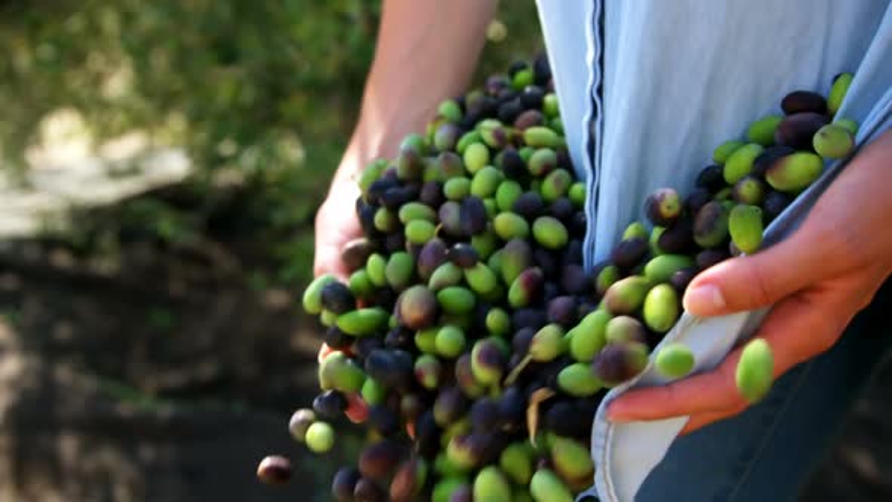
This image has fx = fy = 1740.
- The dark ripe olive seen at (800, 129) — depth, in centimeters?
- 63.3 cm
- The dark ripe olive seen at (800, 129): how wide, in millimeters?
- 14 mm
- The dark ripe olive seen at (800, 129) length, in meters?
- 0.021 m
